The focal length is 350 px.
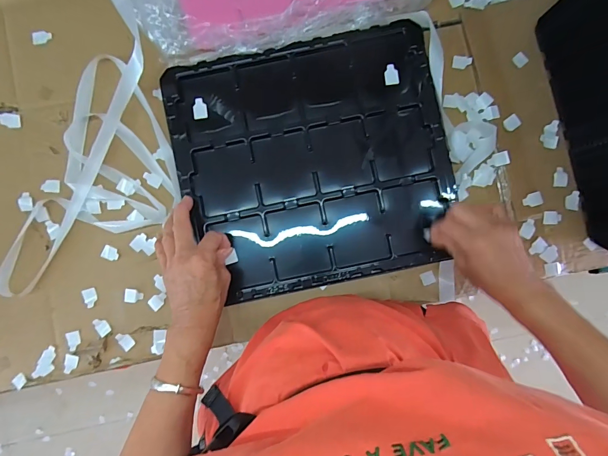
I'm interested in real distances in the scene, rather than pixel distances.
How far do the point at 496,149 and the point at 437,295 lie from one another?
8.86 inches

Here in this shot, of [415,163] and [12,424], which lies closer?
[415,163]

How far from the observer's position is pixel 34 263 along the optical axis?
0.503 meters

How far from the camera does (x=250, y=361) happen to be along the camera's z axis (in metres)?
0.342

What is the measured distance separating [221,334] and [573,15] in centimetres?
63.0

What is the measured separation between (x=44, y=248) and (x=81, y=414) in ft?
3.569

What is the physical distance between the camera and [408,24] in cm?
49.6

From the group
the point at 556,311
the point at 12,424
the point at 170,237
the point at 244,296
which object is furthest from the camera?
the point at 12,424

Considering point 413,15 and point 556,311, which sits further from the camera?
point 413,15

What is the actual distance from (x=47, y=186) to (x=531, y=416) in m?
0.609

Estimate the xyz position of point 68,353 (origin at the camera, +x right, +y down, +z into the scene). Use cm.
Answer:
(-33.2, 17.7, 49.9)

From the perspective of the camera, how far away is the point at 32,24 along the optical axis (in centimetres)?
52.8

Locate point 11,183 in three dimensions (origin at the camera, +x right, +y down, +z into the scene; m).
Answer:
(-0.431, -0.066, 0.522)

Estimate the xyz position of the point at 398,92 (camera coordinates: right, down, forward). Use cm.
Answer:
(13.3, -19.1, 50.0)

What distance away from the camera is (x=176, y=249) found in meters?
0.426

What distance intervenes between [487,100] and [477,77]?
39 millimetres

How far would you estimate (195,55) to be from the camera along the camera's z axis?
1.698ft

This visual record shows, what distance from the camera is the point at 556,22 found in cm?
48.0

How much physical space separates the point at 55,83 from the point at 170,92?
188mm

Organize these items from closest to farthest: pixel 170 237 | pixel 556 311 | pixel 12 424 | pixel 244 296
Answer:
pixel 556 311 → pixel 170 237 → pixel 244 296 → pixel 12 424

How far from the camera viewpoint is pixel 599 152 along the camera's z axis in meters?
0.477

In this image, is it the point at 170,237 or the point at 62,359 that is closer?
the point at 170,237

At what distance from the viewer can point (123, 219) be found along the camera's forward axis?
51.1cm
